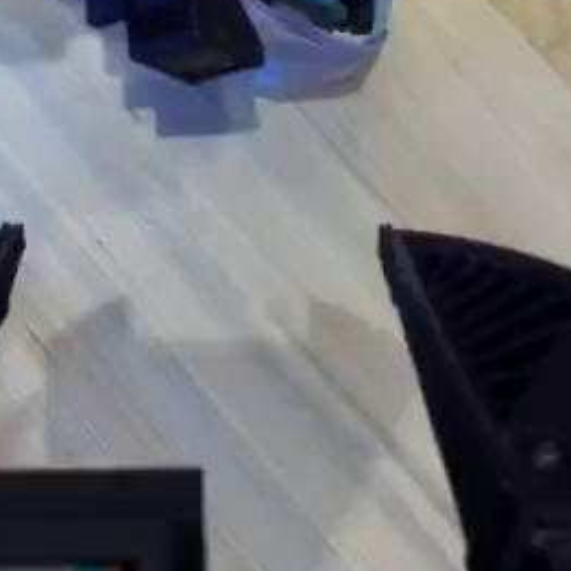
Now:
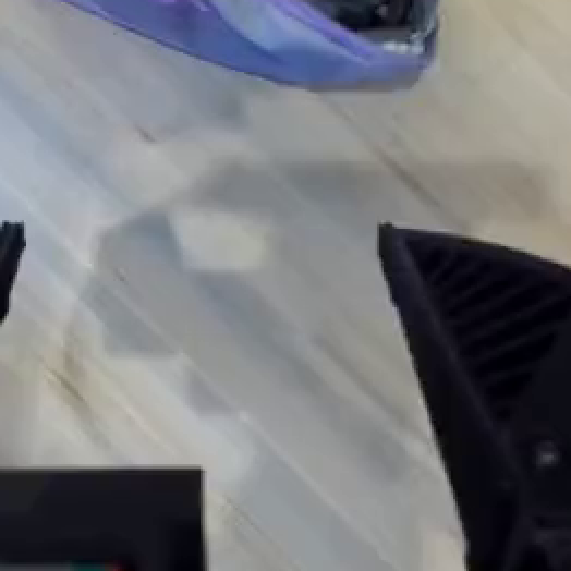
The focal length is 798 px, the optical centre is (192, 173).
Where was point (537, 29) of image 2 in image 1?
[470, 61]
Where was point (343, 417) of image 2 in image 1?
[288, 386]
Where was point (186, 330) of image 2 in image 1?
[152, 293]
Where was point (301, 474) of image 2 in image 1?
[246, 438]
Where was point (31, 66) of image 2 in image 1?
[38, 44]
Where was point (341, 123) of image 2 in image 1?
[304, 121]
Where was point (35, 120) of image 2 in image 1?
[36, 91]
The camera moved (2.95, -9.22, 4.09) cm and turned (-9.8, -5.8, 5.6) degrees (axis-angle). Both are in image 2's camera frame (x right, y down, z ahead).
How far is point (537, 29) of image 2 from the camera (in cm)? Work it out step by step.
In image 1: (470, 61)
Lens distortion: small
Corrected for the turn = (470, 61) rotated by (9.8, 5.8, -5.6) degrees = (558, -125)
Parallax in y = -125 − 29 = -154 px
Pixels from centre = -125 − 173 = -298 px
Depth = (focal length × move down − pixels from centre × move ahead) ÷ parallax = (798 × (-9.22) − (-298) × 4.09) ÷ (-154) = (-7357.56 − (-1218.82)) ÷ (-154) = -6138.74 ÷ (-154) = 39.9 cm
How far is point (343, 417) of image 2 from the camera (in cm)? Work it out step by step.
In image 1: (288, 386)
Lens distortion: small
Corrected for the turn = (288, 386) rotated by (9.8, 5.8, -5.6) degrees = (381, 233)
Parallax in y = 233 − 417 = -184 px
Pixels from centre = 233 − 173 = 60 px
Depth = (focal length × move down − pixels from centre × move ahead) ÷ parallax = (798 × (-9.22) − 60 × 4.09) ÷ (-184) = (-7357.56 − 245.4) ÷ (-184) = -7602.96 ÷ (-184) = 41.3 cm
